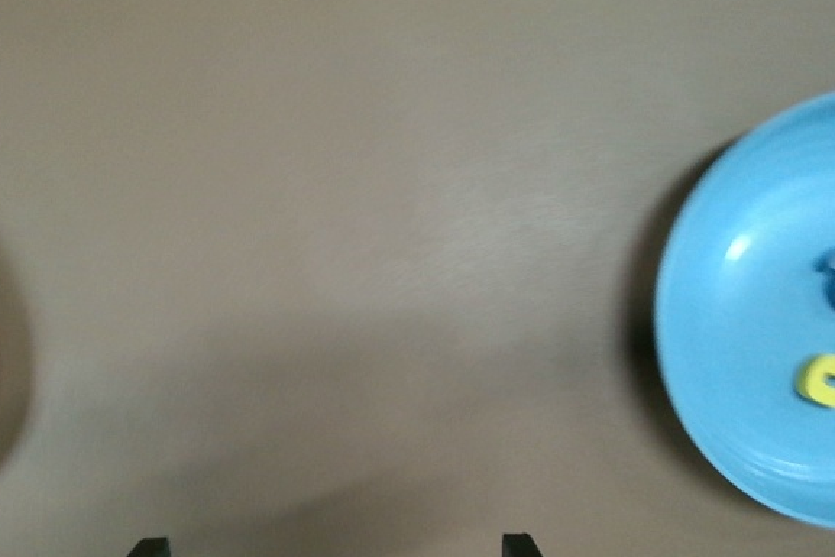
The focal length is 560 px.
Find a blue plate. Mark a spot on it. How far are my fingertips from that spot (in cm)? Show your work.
Where the fingertips would meet: at (338, 543), depth ≈ 16.4 cm
Blue plate: at (746, 275), depth ≈ 26.6 cm
Forward = object depth - fingertip depth = 26.6 - 16.4 = 10.2 cm
Right of the fingertips ≈ 18.9 cm
Down from the fingertips ≈ -9.0 cm
Total distance = sqrt(forward^2 + right^2 + down^2) = sqrt(10.2^2 + 18.9^2 + (-9.0)^2) = 23.3 cm
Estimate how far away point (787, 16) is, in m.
0.26
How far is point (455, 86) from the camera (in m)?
0.27
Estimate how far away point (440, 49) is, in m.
0.27
